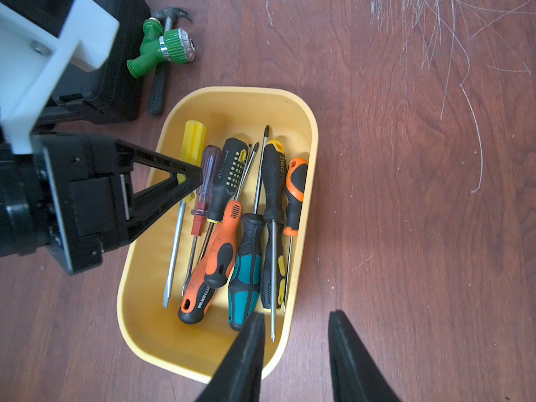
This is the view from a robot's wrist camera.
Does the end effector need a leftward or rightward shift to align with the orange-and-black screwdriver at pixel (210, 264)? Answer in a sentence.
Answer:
In the photo, the orange-and-black screwdriver at pixel (210, 264) is found to the left of the gripper.
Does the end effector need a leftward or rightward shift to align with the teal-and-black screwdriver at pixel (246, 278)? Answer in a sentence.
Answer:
In the photo, the teal-and-black screwdriver at pixel (246, 278) is found to the left of the gripper.
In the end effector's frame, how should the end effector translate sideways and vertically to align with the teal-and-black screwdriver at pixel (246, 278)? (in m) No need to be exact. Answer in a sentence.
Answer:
The gripper should go 0.05 m to the left and 0.08 m down.
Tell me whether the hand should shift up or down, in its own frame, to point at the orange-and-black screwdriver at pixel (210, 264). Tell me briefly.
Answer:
It's down in the gripper's frame.
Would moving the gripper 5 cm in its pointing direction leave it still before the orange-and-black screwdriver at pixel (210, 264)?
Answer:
Yes.
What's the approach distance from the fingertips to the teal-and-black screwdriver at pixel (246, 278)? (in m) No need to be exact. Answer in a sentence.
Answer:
Along the tool axis, the teal-and-black screwdriver at pixel (246, 278) sits beyond the tool tip by 0.10 m.
